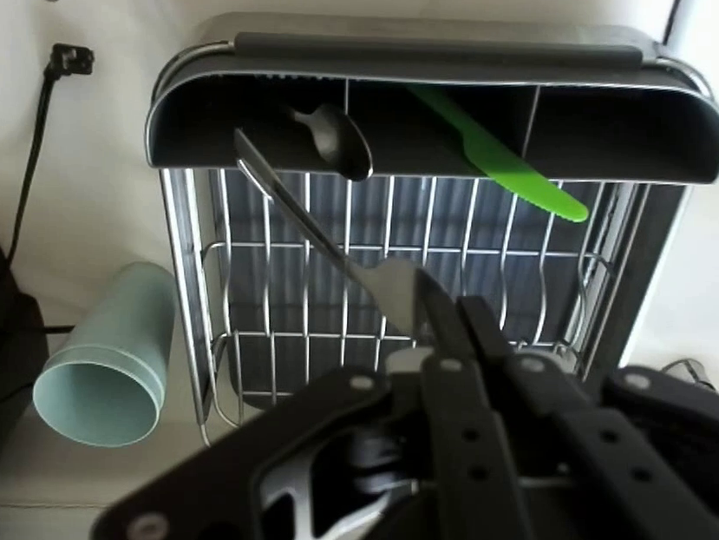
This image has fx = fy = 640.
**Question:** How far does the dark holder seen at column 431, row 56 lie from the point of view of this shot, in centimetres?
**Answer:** around 32.4 centimetres

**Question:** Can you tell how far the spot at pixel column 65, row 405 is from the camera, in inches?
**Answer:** around 18.5 inches

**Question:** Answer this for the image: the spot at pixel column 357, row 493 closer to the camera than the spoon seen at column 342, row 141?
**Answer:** yes

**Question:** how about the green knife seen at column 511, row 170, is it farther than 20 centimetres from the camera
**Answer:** yes

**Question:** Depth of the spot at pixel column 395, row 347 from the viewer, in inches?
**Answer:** around 21.6 inches

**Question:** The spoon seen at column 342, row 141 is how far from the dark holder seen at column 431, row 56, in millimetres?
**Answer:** around 62 millimetres

